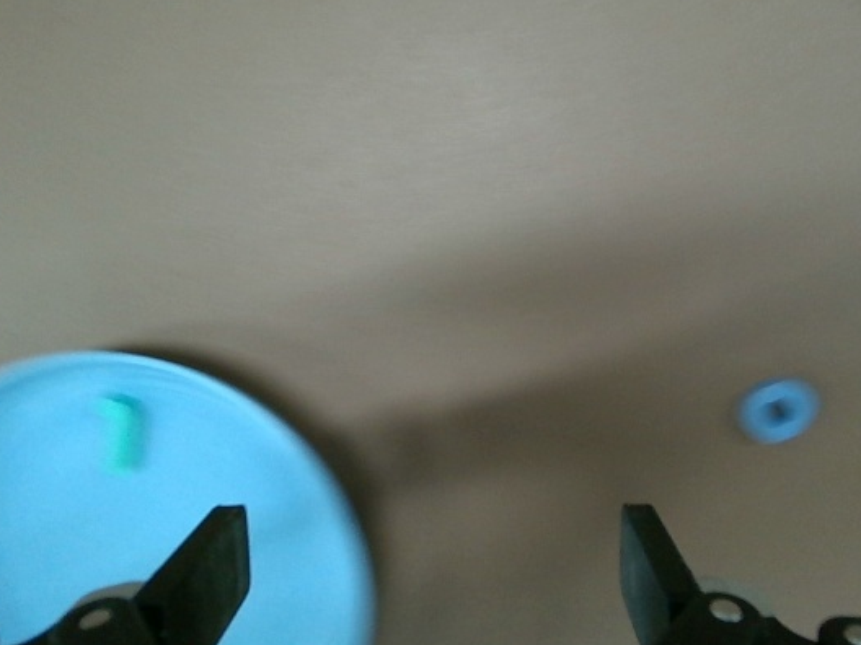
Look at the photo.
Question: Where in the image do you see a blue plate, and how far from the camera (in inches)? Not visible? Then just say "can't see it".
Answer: [48, 533], 10.6 inches

